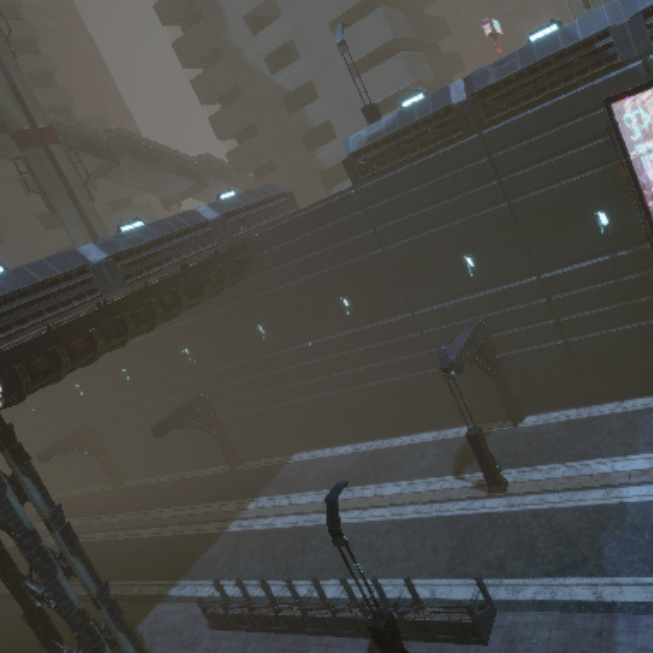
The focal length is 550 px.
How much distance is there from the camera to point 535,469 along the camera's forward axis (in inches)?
786

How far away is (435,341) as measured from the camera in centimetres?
2417

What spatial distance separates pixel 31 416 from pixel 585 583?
42244mm

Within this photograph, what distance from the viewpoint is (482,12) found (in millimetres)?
57526

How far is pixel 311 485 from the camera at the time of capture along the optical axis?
91.2ft

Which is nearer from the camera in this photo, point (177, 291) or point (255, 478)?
point (177, 291)

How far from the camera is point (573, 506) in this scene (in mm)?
17337

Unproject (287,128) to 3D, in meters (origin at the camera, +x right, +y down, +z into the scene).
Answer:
(-2.71, -14.70, 39.87)

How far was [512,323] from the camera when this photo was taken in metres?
21.8

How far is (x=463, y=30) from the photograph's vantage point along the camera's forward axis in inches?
2236

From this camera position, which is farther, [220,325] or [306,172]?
[306,172]

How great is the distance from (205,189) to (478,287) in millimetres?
31484

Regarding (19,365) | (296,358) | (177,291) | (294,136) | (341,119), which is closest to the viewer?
(19,365)

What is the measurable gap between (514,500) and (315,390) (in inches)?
500

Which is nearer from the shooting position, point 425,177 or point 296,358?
point 425,177

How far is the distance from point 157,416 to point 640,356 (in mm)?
28943

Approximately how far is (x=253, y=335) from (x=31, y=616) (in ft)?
46.1

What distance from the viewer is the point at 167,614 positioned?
24.0 meters

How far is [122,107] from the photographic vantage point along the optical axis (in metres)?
82.0

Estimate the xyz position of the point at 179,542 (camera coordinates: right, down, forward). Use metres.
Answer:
(-6.76, 10.16, 29.39)

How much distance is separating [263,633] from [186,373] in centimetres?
1740

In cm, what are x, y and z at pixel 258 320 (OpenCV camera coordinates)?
(-332, -47, 2958)

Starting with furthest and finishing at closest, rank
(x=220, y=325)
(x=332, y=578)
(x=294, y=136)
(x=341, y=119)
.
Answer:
(x=294, y=136) → (x=341, y=119) → (x=220, y=325) → (x=332, y=578)
